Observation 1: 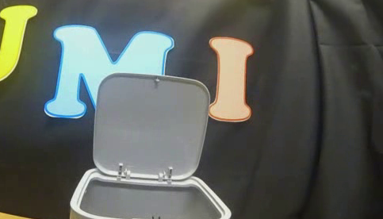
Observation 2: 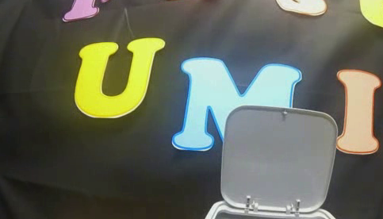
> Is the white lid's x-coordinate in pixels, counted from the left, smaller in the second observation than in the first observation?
no
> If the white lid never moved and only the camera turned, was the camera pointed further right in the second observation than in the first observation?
no
